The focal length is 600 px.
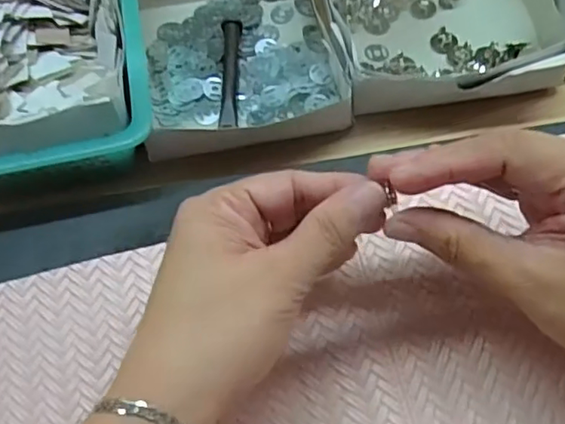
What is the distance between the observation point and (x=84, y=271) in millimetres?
311

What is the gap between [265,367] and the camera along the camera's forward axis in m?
0.222

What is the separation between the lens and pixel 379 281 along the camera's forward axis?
0.297m

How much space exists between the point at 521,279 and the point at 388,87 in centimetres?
15.4

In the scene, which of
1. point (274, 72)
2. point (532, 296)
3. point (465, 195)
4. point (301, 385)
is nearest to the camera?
point (532, 296)

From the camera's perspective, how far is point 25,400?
28.1cm

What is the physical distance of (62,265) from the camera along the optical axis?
0.318 metres

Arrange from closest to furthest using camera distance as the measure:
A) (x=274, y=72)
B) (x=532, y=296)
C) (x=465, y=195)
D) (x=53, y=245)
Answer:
(x=532, y=296) < (x=465, y=195) < (x=53, y=245) < (x=274, y=72)

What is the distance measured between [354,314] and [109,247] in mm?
135

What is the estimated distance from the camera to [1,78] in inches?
13.50

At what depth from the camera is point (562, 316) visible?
224 millimetres

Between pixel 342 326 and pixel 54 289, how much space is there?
5.83 inches

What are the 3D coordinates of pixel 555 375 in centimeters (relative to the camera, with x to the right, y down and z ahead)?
(12.4, 7.4, 27.0)

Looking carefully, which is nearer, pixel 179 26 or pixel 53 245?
pixel 53 245

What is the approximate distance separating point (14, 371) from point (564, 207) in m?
0.256

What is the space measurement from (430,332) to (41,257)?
20.5 centimetres

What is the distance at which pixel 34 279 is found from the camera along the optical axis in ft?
1.018

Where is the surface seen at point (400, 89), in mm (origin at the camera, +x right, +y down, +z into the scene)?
(68, -70, 341)

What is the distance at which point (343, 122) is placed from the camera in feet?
1.207

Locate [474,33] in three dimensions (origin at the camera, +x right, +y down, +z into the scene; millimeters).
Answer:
(126, -117, 391)

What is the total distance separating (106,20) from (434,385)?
284mm

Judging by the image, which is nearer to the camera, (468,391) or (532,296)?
(532,296)

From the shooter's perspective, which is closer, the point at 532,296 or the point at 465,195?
the point at 532,296
